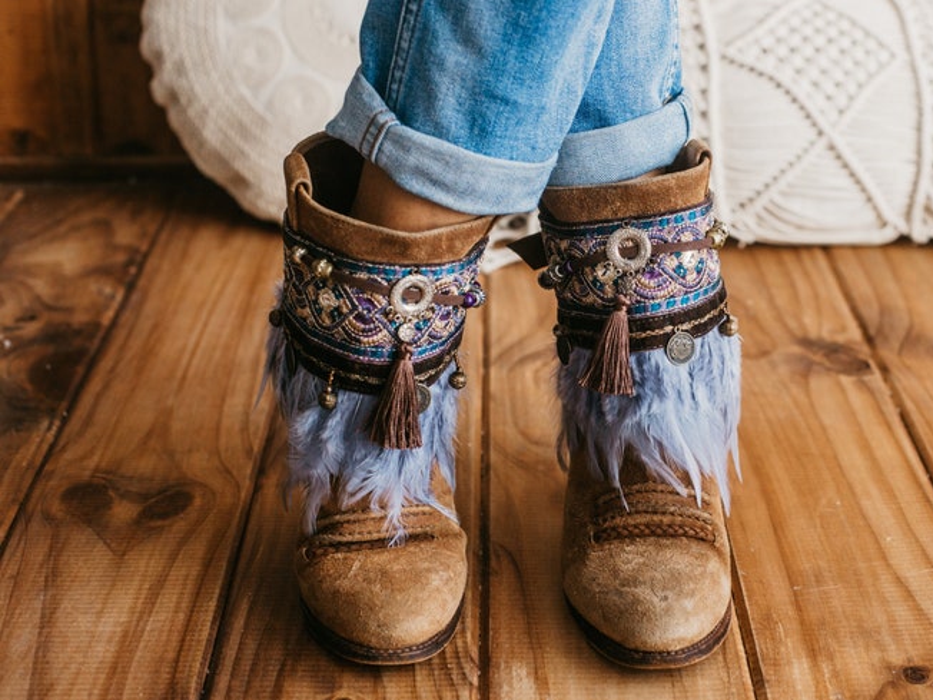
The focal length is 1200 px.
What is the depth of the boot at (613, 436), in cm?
78.0
